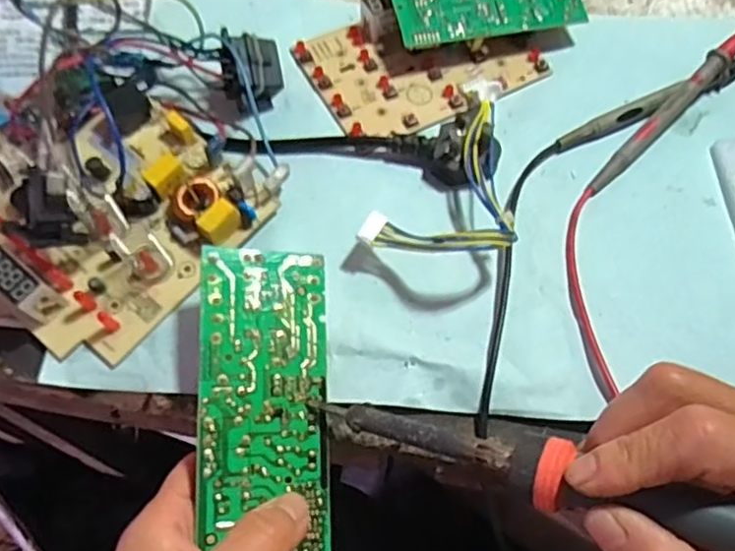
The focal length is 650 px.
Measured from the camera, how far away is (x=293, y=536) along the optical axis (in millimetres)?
249

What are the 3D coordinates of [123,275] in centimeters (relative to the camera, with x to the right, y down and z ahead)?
(-11.6, 0.0, 31.5)

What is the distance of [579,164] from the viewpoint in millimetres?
348

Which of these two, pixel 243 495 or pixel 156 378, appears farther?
pixel 156 378

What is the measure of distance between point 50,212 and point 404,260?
0.16m

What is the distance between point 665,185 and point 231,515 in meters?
0.27

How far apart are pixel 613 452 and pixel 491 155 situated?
176 mm

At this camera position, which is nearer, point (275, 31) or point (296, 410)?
point (296, 410)

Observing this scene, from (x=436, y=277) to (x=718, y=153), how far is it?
0.17 meters

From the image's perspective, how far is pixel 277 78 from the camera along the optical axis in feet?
1.18

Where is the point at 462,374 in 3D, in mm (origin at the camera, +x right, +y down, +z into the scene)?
(43, 45, 293)

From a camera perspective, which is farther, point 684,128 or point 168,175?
point 684,128

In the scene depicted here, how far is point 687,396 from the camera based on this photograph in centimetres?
21.4

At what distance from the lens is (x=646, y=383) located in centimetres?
22.1

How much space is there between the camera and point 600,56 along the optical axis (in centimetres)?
38.6

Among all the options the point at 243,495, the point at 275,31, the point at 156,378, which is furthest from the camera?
the point at 275,31

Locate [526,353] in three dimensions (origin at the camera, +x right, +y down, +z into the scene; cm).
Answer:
(7.4, 3.6, 29.7)

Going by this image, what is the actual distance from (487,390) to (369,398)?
0.05 meters

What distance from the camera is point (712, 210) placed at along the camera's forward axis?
1.098ft

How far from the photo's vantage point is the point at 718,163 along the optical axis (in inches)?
13.47

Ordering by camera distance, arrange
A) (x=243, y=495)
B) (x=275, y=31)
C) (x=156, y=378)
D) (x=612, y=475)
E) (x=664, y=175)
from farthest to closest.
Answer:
(x=275, y=31)
(x=664, y=175)
(x=156, y=378)
(x=243, y=495)
(x=612, y=475)

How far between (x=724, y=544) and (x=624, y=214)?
18.0 centimetres

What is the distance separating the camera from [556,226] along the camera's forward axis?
0.33 metres
